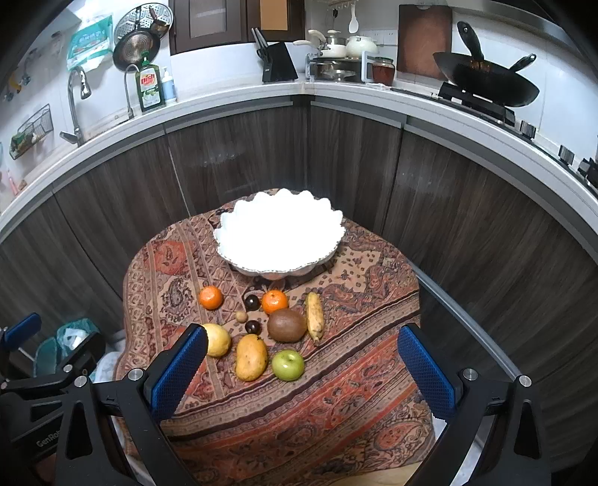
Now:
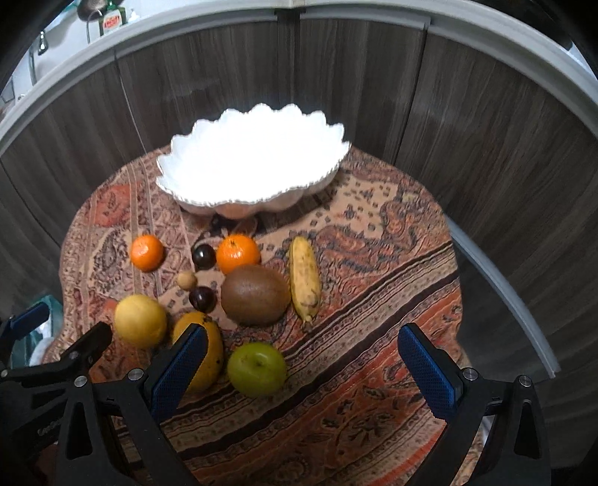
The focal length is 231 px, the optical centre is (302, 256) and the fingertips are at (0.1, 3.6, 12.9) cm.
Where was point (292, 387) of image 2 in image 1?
[307, 377]
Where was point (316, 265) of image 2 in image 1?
[322, 309]
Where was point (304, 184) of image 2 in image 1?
[315, 260]
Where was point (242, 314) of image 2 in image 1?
[280, 335]
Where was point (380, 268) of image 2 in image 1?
[362, 311]
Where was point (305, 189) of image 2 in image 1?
[316, 263]
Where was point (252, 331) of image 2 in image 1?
[284, 346]
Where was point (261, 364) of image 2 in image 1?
[291, 359]
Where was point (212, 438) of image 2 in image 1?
[257, 409]
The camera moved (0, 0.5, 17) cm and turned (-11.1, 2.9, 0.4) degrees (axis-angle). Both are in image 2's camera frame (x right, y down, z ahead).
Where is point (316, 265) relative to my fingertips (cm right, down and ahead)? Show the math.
In image 1: (322, 309)
Lens distortion: small
Corrected for the turn = (322, 309) rotated by (11.1, -2.9, -0.4) degrees = (310, 263)
Shift in x = 310 - 316 = -6 px, too small to triangulate
Estimated depth ≈ 23.4 cm
Right of the camera = (x - centre x) * depth / focal length = (316 - 302) * 23.4 / 231 = 1.4 cm
Down from the camera = (y - centre y) * depth / focal length = (265 - 256) * 23.4 / 231 = 0.9 cm
From the fingertips = (right, down, depth) - fingertips = (1.4, 0.9, 23.4) - (0.1, 3.6, 12.9) = (1.3, -2.7, 10.5) cm
If I closed now, would that point be between the fingertips? no
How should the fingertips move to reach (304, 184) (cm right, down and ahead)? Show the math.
In image 1: (315, 260)
Lens distortion: too large to triangulate
Estimated depth ≈ 24.2 cm
Right of the camera ≈ 0.2 cm
Down from the camera ≈ -7.9 cm
From the fingertips = (right, down, depth) - fingertips = (0.2, -7.9, 24.2) - (0.1, 3.6, 12.9) = (0.1, -11.5, 11.3) cm
If I closed now, would that point be between the fingertips? no
